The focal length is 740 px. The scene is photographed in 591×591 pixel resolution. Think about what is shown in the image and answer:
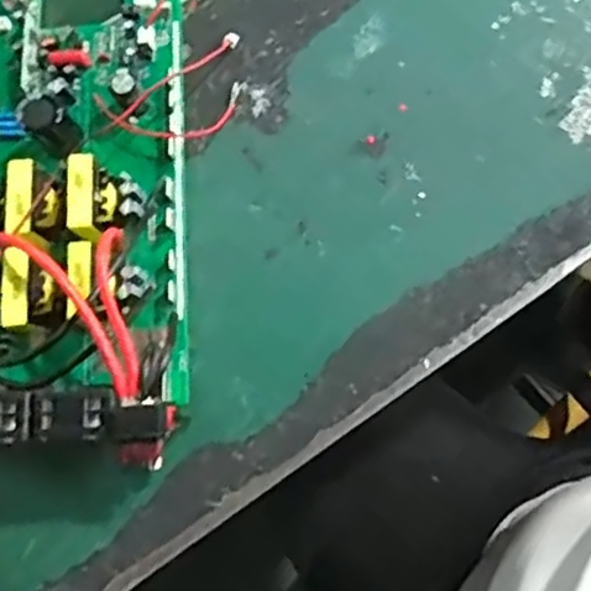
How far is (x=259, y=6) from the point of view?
450mm

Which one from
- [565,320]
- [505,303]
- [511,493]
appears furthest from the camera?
[565,320]

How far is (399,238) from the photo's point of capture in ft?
1.418

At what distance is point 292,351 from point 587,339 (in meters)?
0.657

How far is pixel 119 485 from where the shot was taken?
0.428 meters

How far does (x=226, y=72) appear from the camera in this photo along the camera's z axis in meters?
0.446

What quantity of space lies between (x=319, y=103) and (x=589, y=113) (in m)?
0.166

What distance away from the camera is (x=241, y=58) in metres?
0.447

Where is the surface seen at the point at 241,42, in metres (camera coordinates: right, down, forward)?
(-0.033, -0.158, 0.447)

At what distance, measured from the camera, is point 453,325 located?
42.7 centimetres

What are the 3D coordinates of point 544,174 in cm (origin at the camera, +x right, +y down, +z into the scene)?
(15.1, -7.3, 43.2)

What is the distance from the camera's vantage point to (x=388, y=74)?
441 mm

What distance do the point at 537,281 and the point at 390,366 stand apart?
9.8cm

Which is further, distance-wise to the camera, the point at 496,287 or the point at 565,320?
the point at 565,320

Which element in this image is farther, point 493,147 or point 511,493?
point 511,493

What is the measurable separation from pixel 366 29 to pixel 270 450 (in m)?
0.257

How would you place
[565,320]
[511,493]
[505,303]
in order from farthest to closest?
1. [565,320]
2. [511,493]
3. [505,303]

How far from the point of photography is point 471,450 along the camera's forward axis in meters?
0.597

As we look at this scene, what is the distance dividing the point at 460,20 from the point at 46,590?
1.310 ft

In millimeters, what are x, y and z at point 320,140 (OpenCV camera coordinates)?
(16, -95, 440)

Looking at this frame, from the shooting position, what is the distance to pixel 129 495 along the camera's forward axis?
42.9 centimetres

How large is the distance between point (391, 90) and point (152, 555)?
0.964 ft

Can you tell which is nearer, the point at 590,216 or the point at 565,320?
the point at 590,216
